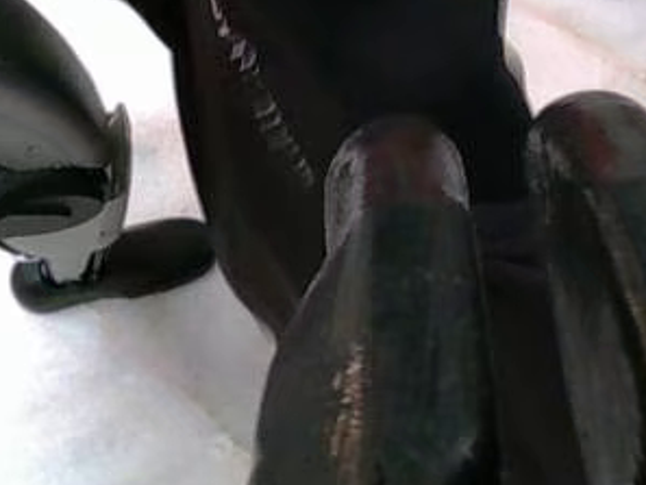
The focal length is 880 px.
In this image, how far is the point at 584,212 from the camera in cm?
7.6

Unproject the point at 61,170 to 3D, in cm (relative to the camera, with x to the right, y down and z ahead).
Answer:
(-14.0, -4.0, 49.0)

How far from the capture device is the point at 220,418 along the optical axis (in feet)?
2.798

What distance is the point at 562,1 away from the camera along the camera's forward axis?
0.993 metres

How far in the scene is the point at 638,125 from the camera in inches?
3.34

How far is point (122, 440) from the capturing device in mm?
846

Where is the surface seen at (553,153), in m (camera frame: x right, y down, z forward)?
(0.024, -0.009, 0.087)

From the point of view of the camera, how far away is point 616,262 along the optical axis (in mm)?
68

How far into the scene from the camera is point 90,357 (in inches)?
34.12

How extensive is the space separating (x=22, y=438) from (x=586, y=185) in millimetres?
845

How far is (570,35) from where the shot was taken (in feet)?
3.219

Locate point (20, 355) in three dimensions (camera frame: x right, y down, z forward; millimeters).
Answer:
(-282, 105, 868)

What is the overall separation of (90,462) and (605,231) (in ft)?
2.719

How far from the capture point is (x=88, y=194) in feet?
1.665
